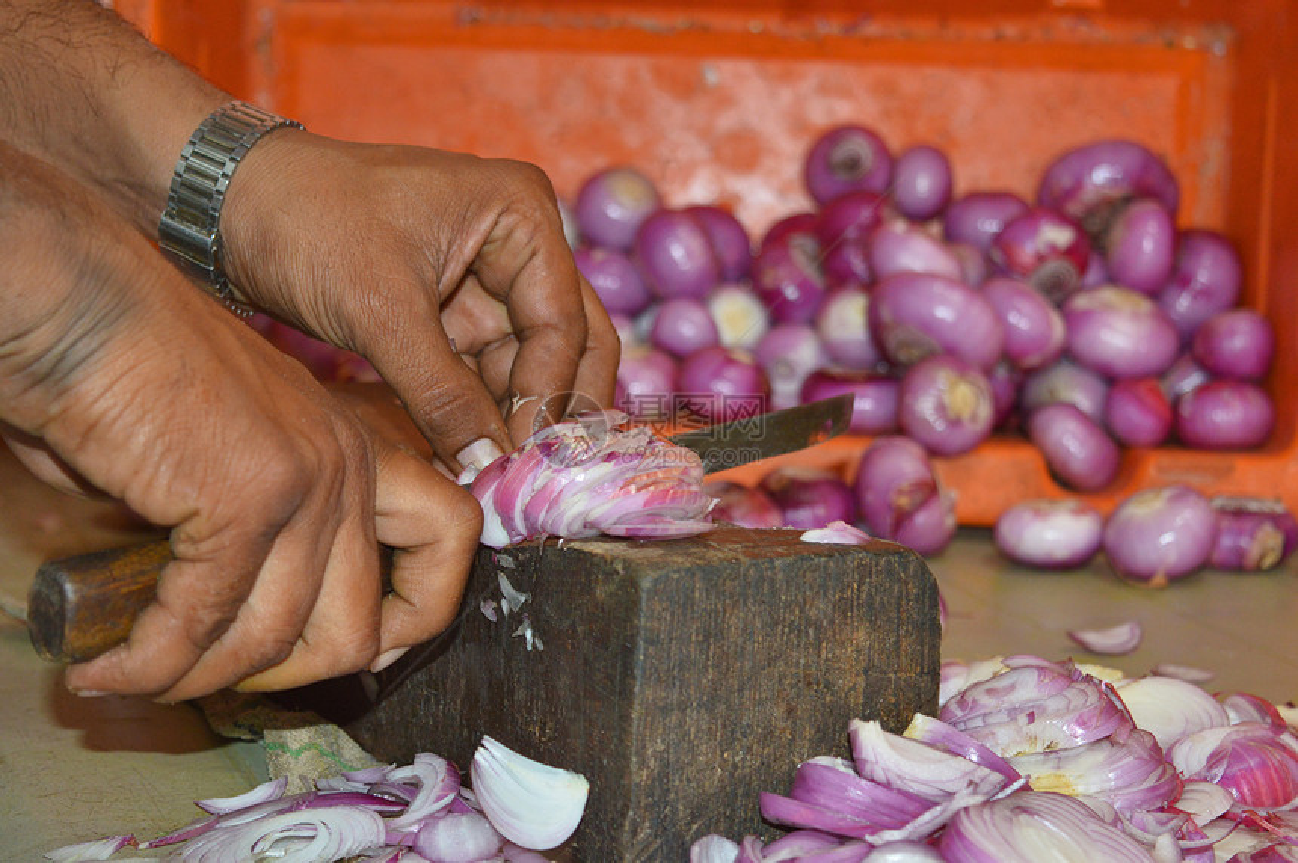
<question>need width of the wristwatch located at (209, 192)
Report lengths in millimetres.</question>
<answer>18 millimeters</answer>
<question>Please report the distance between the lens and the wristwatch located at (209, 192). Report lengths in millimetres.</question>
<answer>564 millimeters</answer>
